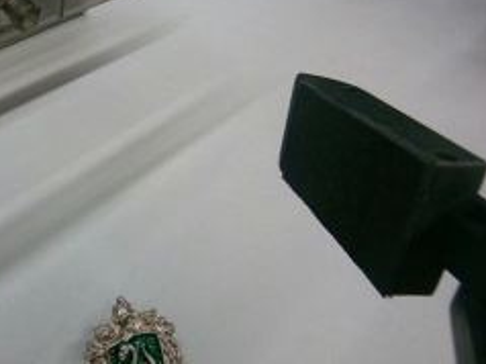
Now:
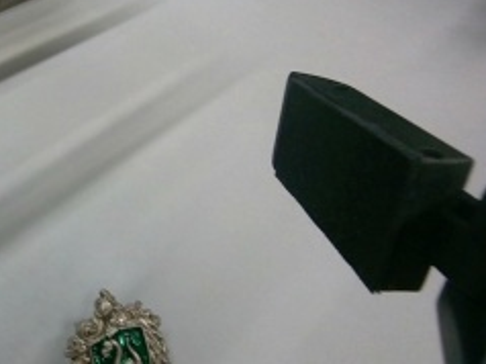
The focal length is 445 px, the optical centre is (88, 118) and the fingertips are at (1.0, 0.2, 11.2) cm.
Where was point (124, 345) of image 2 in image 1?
[140, 350]
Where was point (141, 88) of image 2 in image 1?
[157, 110]
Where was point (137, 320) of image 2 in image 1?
[152, 326]
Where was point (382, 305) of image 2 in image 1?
[395, 313]
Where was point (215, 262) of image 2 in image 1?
[229, 275]
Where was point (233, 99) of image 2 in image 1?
[246, 119]
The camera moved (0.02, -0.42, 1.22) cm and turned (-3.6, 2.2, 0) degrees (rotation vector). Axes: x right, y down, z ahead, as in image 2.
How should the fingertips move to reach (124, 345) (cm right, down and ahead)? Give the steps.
In image 1: (140, 350)
Lens distortion: small
Corrected for the turn = (140, 350) rotated by (3.6, -2.2, 0) degrees = (121, 315)
Disparity in y = 315 - 345 = -30 px
Pixels from centre = 315 - 118 = 197 px
Depth = (focal length * move down - pixels from centre * move ahead) / disparity = (445 * (-0.42) - 197 * 1.22) / (-30) = (-186.9 - 240.34) / (-30) = -427.24 / (-30) = 14.2 cm
Right of the camera = (x - centre x) * depth / focal length = (124 - 88) * 14.2 / 445 = 1.1 cm
Down from the camera = (y - centre y) * depth / focal length = (345 - 118) * 14.2 / 445 = 7.2 cm
Offset = (right, down, depth) - fingertips = (1.1, 7.2, 14.2) - (1.0, 0.2, 11.2) = (0.1, 7.0, 3.0) cm
Between the fingers? no
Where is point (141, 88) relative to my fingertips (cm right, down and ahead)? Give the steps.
In image 1: (157, 110)
Lens distortion: small
Corrected for the turn = (157, 110) rotated by (3.6, -2.2, 0) degrees = (140, 82)
Disparity in y = 82 - 88 = -6 px, too small to triangulate
Depth by eye ≈ 23.4 cm
Right of the camera = (x - centre x) * depth / focal length = (141 - 88) * 23.4 / 445 = 2.8 cm
Down from the camera = (y - centre y) * depth / focal length = (88 - 118) * 23.4 / 445 = -1.6 cm
Offset = (right, down, depth) - fingertips = (2.8, -1.6, 23.4) - (1.0, 0.2, 11.2) = (1.8, -1.8, 12.2) cm
Between the fingers? no
